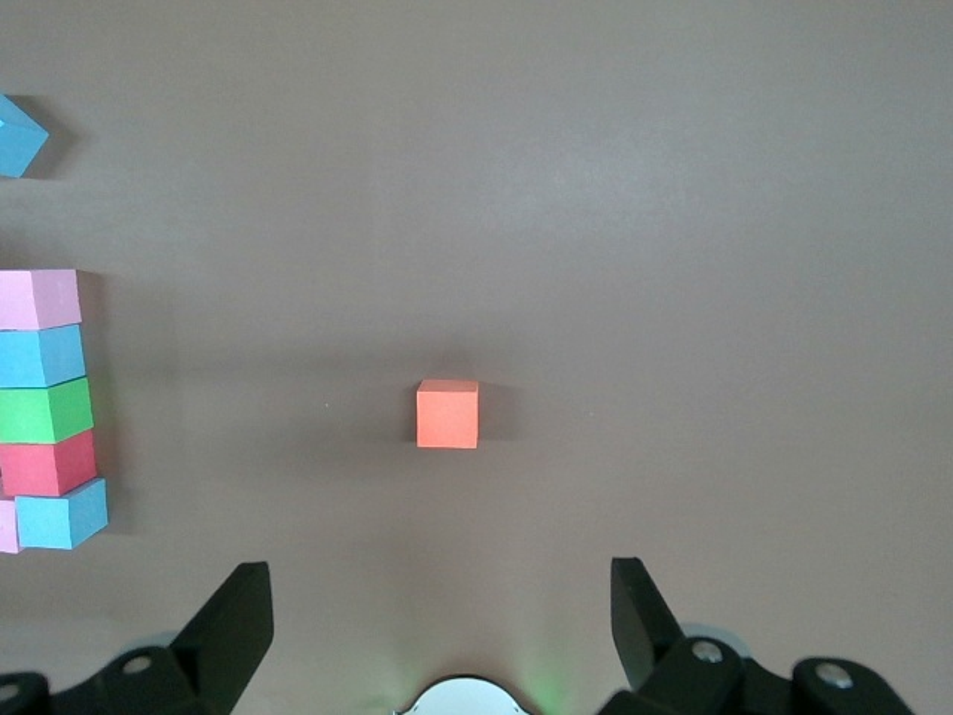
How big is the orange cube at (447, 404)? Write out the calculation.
Real size ~ 7.1 cm
Opposite edges: (447, 380), (447, 447)
Apparent size = 447 - 380 = 67 px
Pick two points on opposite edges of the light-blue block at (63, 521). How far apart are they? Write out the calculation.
Real size ~ 5.9 cm
Opposite edges: (58, 497), (70, 548)
Apparent size = sqrt((70 - 58)**2 + (548 - 497)**2) = 52 px
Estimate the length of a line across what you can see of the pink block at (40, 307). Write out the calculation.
Real size ~ 6.0 cm
Opposite edges: (40, 270), (40, 328)
Apparent size = 328 - 270 = 58 px
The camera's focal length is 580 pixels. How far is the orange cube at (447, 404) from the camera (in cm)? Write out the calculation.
Depth = focal length * real size / apparent size = 580 * 7.1 / 67 = 61.5 cm
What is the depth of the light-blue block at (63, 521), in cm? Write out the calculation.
Depth = focal length * real size / apparent size = 580 * 5.9 / 52 = 65.8 cm
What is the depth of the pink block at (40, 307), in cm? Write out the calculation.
Depth = focal length * real size / apparent size = 580 * 6.0 / 58 = 60.0 cm
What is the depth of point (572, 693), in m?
0.714
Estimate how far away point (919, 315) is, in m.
0.615
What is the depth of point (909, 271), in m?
0.607
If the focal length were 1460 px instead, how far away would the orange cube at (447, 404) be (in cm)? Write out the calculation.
Depth = focal length * real size / apparent size = 1460 * 7.1 / 67 = 154.7 cm
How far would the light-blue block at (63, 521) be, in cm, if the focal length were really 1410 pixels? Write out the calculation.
Depth = focal length * real size / apparent size = 1410 * 5.9 / 52 = 160.0 cm
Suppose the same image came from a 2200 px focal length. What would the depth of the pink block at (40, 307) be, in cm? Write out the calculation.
Depth = focal length * real size / apparent size = 2200 * 6.0 / 58 = 227.6 cm
